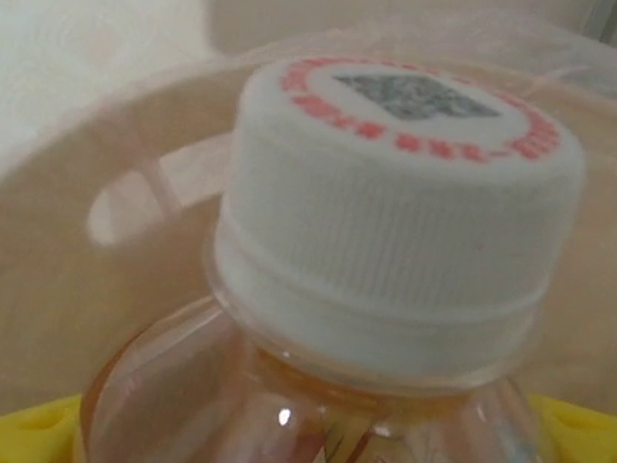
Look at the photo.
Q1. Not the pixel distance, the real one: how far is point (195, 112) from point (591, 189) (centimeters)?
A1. About 14.9 centimeters.

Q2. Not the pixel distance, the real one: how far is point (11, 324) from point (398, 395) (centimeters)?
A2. About 13.8 centimeters.

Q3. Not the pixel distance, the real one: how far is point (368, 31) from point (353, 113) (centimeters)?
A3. About 16.3 centimeters.

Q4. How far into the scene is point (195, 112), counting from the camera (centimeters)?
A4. About 20.0 centimeters.

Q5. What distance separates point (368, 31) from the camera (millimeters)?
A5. About 216 millimeters.

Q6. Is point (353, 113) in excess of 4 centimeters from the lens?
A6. Yes.

